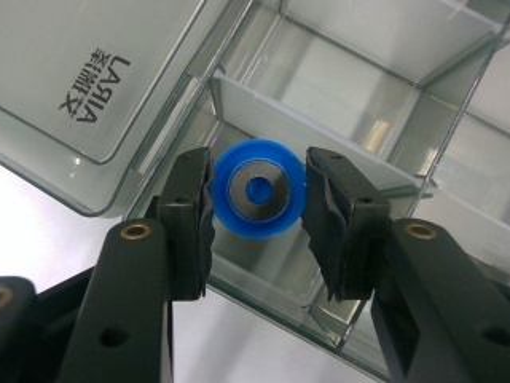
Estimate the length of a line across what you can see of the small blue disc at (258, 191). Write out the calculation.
Physical size ~ 2.7 cm
Edges: (258, 139), (258, 238)
Size in pixels = 238 - 139 = 99 px
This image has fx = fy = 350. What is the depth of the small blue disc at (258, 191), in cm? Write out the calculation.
Distance = focal length * physical size / size in pixels = 350 * 2.7 / 99 = 9.5 cm
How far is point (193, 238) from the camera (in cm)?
7.6
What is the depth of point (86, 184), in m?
0.11
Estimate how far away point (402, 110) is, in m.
0.13
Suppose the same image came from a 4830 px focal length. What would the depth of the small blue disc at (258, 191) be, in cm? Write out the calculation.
Distance = focal length * physical size / size in pixels = 4830 * 2.7 / 99 = 131.7 cm
